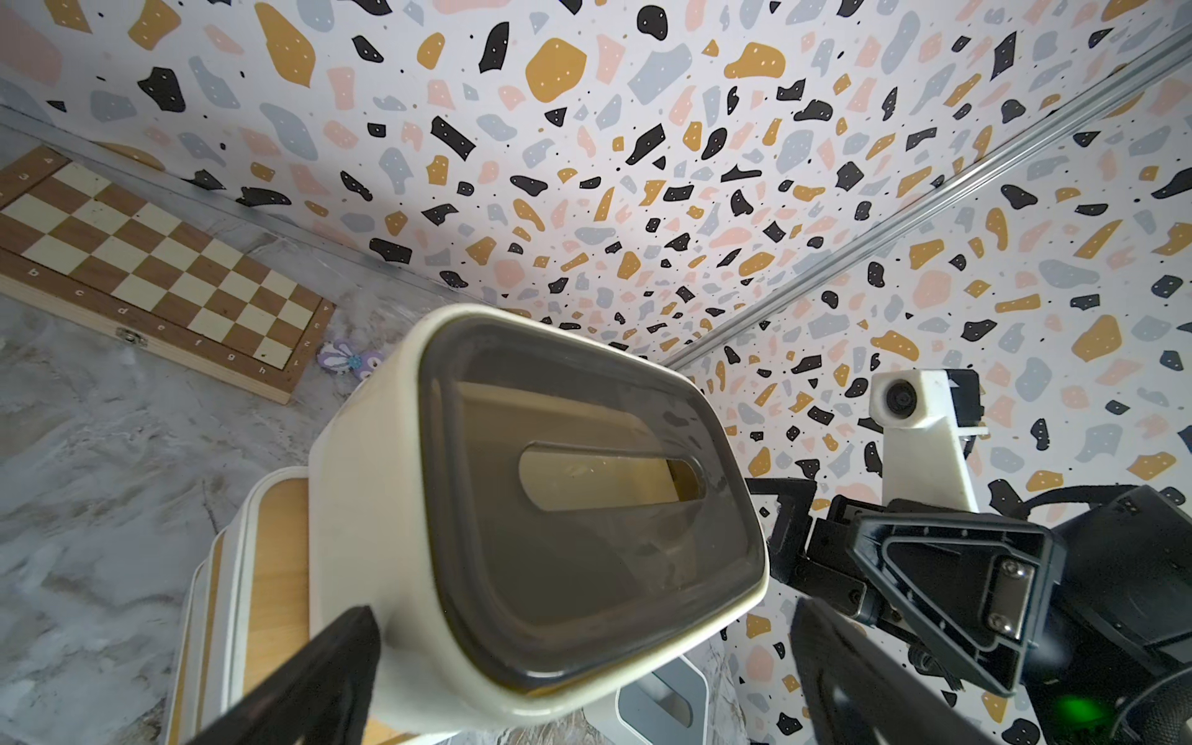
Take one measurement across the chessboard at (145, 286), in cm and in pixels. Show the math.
Actual size ≈ 12.3 cm
Endpoints: (120, 338), (179, 218)
Size in the image = √((179 - 120)² + (338 - 218)²) = 134 px
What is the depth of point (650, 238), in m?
0.688
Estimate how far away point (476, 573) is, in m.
0.098
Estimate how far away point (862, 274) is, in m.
0.791
